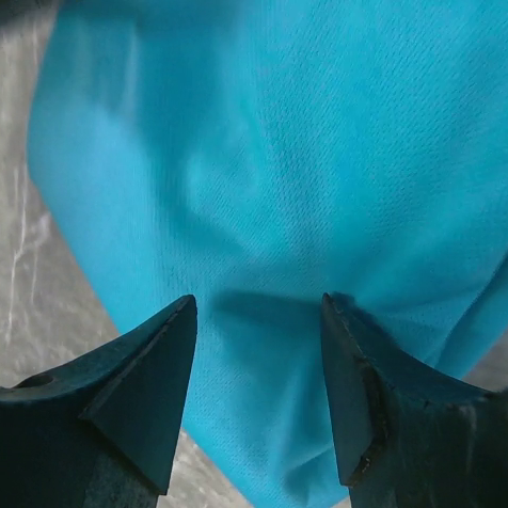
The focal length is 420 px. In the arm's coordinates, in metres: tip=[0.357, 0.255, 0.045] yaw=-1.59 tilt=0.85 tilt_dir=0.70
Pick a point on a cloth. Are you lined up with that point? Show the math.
Cloth: at (255, 157)
Spot straight below the gripper: (268, 300)
Error right in the image ≈ -0.003 m
Error up in the image ≈ 0.052 m
Image right, in the arm's axes = (cos(yaw), sin(yaw)) = (cos(-1.59), sin(-1.59)) = (-0.019, -1.000)
Image up, in the arm's axes = (-sin(yaw), cos(yaw)) = (1.000, -0.019)
Move = error right × image right + error up × image up = -0.003 × (-0.019, -1.000) + 0.052 × (1.000, -0.019) = (0.052, 0.002) m
Target = tip + move = (0.357, 0.255) + (0.052, 0.002) = (0.409, 0.257) m
Length of the move = √(0.052² + 0.002²) = 0.052 m
Lined up (within 0.02 m)? 0.052 ≥ 0.02, so no
